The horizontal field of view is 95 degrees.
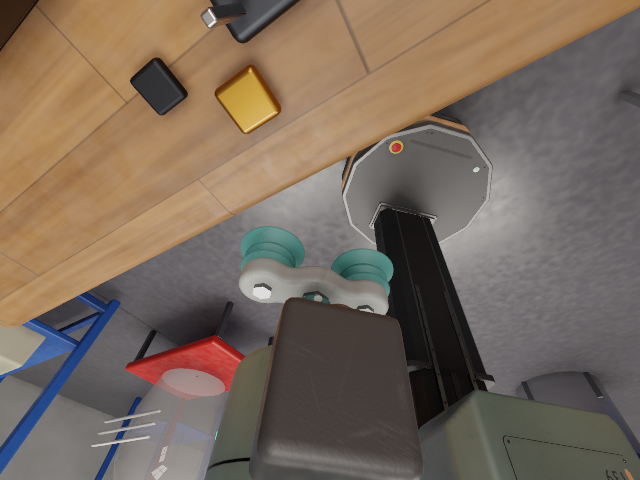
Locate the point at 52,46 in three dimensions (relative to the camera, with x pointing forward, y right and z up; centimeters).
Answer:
(36.1, -32.7, 23.7)

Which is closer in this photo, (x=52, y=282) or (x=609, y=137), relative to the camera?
(x=52, y=282)

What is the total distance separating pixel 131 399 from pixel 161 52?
166.61 inches

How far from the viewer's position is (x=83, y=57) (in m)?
0.367

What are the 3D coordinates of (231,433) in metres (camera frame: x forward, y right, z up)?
(0.078, -0.023, -0.051)

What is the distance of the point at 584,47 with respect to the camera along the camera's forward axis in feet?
3.330

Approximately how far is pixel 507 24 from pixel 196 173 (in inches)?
17.38

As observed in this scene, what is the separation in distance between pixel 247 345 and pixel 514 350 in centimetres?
210.7

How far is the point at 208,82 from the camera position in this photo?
0.376 metres

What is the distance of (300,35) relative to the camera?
0.338 meters

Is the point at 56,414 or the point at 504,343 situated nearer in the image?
the point at 504,343

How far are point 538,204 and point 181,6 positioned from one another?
5.360 feet

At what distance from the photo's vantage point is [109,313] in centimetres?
198.1

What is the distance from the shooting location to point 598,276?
5.597 feet

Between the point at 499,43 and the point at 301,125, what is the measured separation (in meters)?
0.246

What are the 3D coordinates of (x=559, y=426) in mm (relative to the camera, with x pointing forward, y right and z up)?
(442, 358, -279)

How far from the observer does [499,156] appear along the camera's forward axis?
1.283 meters

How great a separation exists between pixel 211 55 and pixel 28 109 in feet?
0.940

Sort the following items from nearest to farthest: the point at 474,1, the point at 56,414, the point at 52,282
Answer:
the point at 474,1, the point at 52,282, the point at 56,414

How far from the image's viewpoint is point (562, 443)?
1.389 ft

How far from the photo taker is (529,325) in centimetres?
204.7

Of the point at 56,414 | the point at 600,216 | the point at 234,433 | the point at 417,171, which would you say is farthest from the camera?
the point at 56,414
